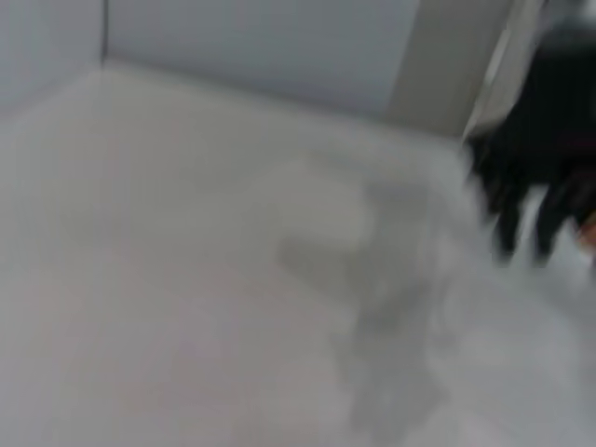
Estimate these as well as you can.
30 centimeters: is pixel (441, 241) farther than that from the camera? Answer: yes
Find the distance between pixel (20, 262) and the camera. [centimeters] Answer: 40.8
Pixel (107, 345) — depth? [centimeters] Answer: 35.6
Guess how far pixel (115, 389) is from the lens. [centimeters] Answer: 32.9
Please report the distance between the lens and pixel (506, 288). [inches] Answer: 20.0
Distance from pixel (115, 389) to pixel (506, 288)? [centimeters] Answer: 34.4
